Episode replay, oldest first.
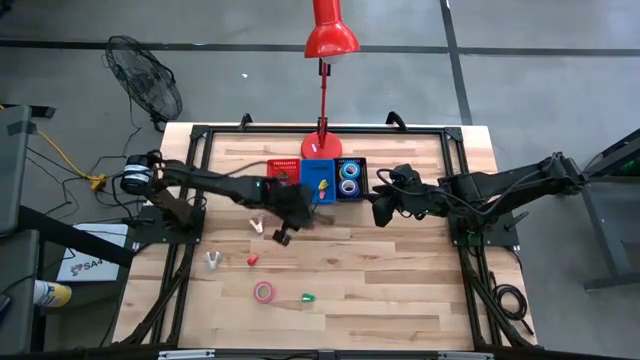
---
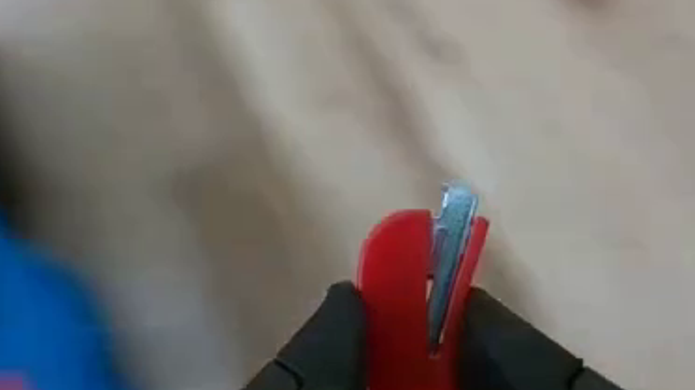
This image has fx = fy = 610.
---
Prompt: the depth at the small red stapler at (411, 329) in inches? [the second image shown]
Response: 3.7 inches

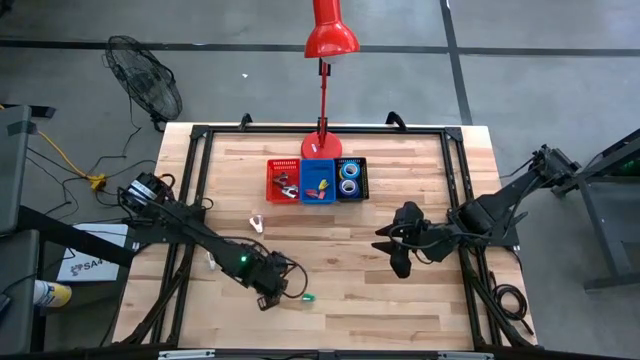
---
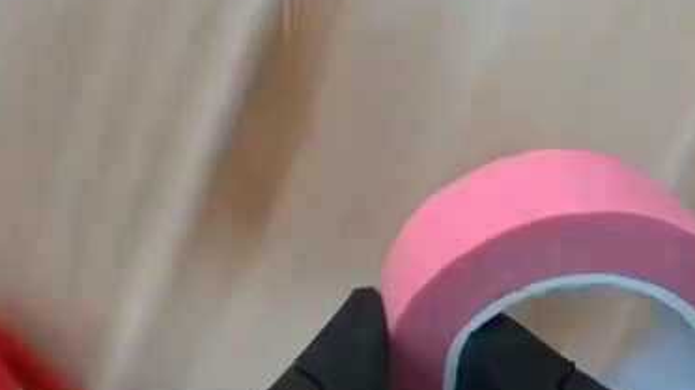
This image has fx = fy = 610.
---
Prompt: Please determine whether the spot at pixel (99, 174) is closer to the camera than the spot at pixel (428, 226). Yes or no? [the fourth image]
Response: No

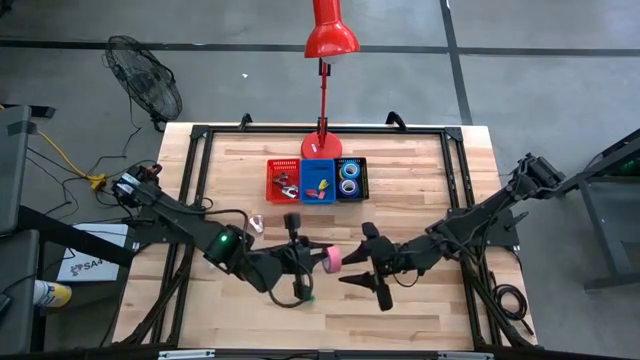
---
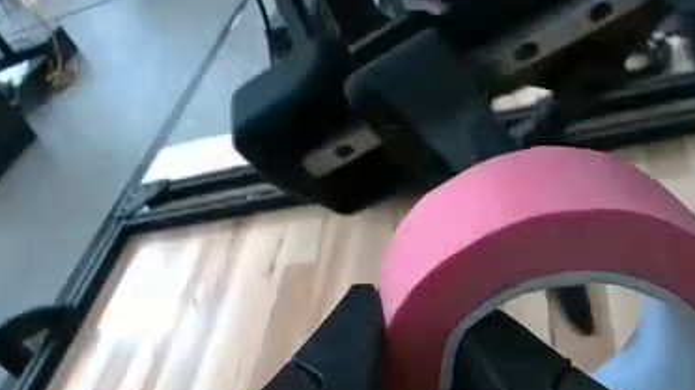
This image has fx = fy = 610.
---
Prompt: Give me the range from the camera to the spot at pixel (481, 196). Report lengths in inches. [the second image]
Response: 7.3 inches

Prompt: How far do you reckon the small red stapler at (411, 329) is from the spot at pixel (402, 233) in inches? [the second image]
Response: 0.6 inches

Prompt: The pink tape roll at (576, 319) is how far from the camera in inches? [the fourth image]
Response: 5.2 inches

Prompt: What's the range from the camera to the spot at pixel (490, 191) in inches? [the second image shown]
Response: 7.3 inches

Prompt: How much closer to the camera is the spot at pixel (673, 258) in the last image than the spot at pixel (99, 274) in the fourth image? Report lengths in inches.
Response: 1.9 inches

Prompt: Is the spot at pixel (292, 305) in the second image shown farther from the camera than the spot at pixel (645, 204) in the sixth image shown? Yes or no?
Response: Yes

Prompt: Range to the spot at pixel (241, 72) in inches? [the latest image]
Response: 114.8 inches

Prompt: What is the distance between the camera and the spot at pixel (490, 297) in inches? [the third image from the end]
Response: 3.4 inches

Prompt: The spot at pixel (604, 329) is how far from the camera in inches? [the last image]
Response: 17.3 inches

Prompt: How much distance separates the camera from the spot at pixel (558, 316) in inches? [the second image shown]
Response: 6.9 inches

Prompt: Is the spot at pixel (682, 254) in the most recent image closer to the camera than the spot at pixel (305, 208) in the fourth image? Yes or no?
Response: Yes

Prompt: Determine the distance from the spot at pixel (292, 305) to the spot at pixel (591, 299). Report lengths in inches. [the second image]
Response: 3.6 inches

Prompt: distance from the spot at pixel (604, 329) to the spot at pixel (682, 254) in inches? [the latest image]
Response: 15.6 inches

